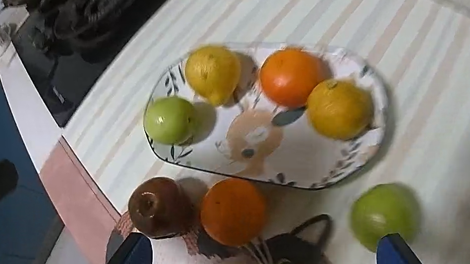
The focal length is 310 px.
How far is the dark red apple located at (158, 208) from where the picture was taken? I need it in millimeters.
In camera coordinates, the dark red apple located at (158, 208) has a depth of 278 mm.
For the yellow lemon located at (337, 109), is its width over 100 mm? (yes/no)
no
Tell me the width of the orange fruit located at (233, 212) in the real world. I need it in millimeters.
The breadth of the orange fruit located at (233, 212) is about 61 mm.
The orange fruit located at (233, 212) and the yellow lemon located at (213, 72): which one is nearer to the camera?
When the orange fruit located at (233, 212) and the yellow lemon located at (213, 72) are compared by distance to the camera, the closer is the orange fruit.
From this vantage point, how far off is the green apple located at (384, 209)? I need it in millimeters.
In camera coordinates, the green apple located at (384, 209) has a depth of 226 mm.
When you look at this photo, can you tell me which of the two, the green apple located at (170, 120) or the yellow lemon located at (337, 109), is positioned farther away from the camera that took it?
When the green apple located at (170, 120) and the yellow lemon located at (337, 109) are compared by camera distance, the farther is the green apple.
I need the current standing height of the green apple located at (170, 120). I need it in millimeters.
As it sits, the green apple located at (170, 120) is 60 mm tall.
